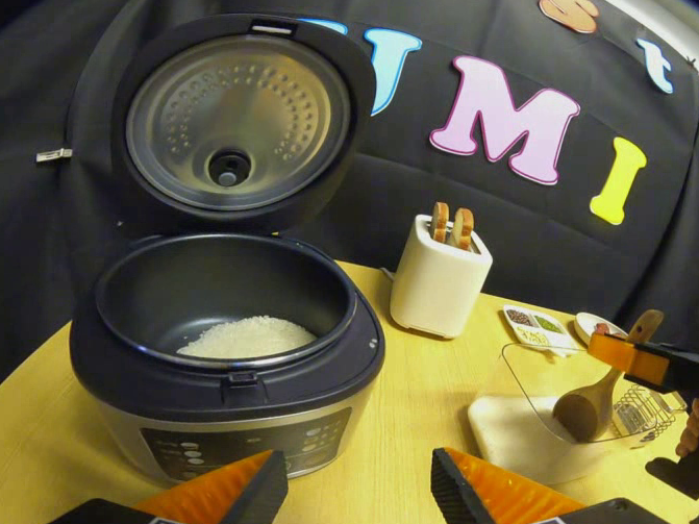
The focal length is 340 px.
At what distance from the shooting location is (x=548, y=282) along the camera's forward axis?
828 mm

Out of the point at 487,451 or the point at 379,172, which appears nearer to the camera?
the point at 487,451

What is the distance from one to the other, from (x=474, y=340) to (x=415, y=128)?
529 mm

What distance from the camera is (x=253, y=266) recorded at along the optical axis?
1.111ft

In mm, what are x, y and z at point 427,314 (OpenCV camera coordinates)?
(123, 91, 505)

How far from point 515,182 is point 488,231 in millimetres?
161

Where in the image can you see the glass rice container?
(521, 433)

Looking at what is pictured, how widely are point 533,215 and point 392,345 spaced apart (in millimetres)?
576

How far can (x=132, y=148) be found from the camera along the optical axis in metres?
0.243

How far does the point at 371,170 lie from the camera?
0.724 m

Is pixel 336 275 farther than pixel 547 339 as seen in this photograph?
No

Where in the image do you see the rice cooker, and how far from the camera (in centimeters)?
(224, 392), 15.3 centimeters

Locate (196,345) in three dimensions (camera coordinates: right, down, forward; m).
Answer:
(-0.153, 0.090, 0.297)

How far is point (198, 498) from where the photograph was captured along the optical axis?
0.078 metres

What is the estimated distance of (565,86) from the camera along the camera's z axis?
609 millimetres

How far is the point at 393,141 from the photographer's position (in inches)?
27.78

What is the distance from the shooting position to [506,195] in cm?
74.9

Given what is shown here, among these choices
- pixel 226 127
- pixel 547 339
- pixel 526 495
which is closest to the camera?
pixel 526 495

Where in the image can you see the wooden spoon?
[589, 407]

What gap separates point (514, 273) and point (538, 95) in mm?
548
